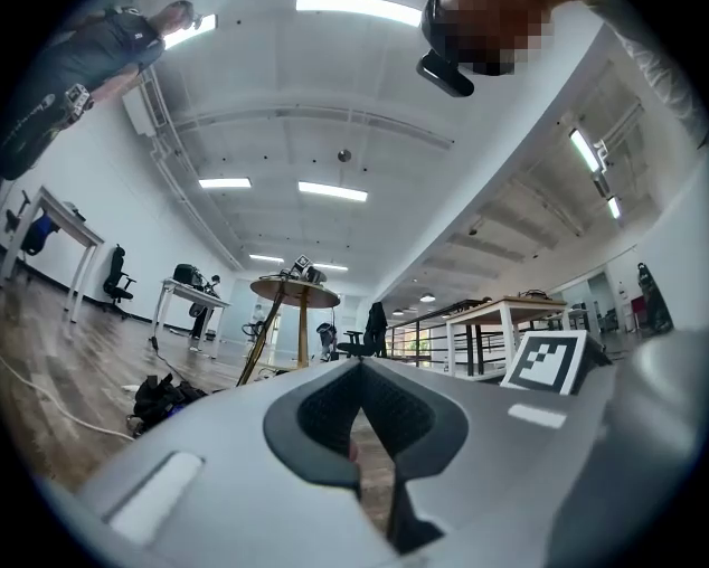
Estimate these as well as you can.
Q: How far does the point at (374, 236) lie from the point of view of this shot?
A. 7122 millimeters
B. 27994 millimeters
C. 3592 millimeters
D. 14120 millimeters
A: D
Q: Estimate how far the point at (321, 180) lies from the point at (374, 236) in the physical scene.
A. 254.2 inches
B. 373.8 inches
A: A
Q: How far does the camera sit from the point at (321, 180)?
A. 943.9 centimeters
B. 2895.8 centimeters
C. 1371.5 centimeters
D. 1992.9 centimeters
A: A
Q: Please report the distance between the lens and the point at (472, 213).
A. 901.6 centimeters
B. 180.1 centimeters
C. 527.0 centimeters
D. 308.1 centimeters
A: C
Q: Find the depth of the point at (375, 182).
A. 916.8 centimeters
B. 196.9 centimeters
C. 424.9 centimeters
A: A
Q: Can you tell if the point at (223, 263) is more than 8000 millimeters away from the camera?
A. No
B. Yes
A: B
